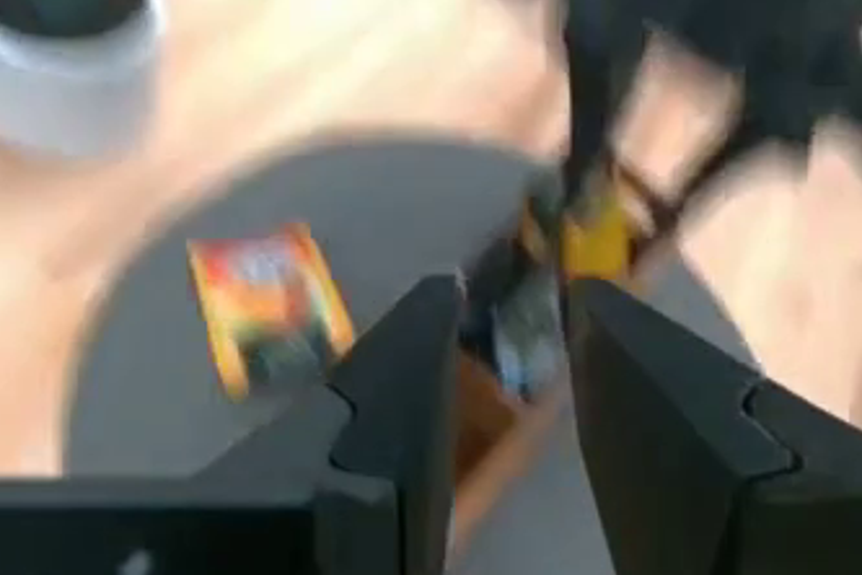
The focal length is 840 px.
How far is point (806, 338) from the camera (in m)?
0.53
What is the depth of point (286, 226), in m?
0.46
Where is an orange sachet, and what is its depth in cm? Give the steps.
Location: (270, 304)
Edges: (256, 239), (291, 379)
Span in pixels = √((291 − 256)² + (379 − 239)²) = 144 px
Physical span ≈ 7.5 cm
Distance from the camera = focal length × physical span ÷ span in pixels = 840 × 7.5 ÷ 144 = 43.8 cm
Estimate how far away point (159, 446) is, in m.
0.36
